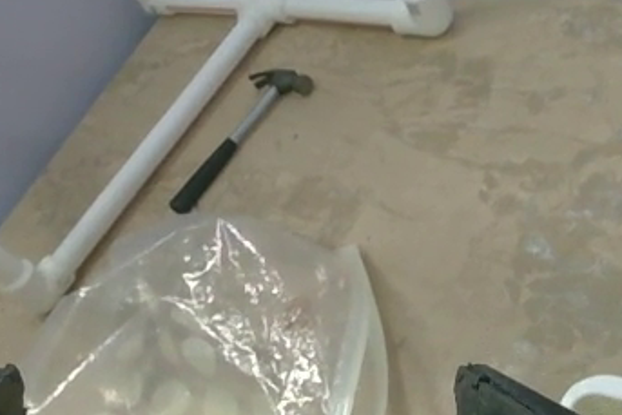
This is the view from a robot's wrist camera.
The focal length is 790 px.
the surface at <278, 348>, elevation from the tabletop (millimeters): 79
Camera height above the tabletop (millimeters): 435
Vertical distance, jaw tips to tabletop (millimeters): 320
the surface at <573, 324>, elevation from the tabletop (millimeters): 0
